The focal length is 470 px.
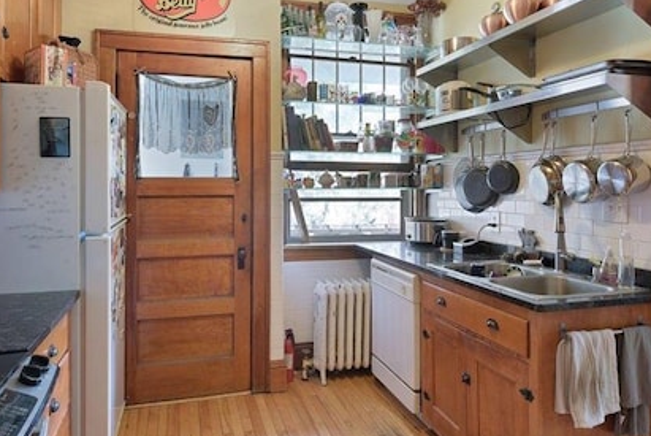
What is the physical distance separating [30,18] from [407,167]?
2.63 m

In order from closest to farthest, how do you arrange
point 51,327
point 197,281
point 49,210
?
point 51,327
point 49,210
point 197,281

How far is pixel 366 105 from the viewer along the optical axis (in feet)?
11.3

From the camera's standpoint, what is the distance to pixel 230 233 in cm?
306

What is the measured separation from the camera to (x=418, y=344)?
8.76ft

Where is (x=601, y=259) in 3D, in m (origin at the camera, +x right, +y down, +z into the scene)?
(1.29, 0.19, 2.28)

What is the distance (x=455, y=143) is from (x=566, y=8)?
52.5 inches

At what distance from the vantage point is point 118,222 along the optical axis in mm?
2246

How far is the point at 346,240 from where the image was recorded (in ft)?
11.8

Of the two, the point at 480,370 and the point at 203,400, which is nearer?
the point at 480,370

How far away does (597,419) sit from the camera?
1796mm

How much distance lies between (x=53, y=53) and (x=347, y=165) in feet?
6.93

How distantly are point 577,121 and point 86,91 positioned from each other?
2303 millimetres

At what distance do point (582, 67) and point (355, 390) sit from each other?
7.52ft

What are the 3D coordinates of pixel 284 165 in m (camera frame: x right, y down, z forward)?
(-0.29, -0.37, 3.21)

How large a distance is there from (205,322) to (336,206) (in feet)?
4.10

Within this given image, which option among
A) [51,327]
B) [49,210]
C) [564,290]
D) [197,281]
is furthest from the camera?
[197,281]

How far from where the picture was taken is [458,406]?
2.32 metres

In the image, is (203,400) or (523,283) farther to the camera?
(203,400)

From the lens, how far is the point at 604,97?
7.09ft

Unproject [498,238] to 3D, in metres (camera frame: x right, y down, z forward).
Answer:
(1.06, 0.12, 2.96)

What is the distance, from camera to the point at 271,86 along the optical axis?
120 inches

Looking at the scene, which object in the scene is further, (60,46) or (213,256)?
(213,256)
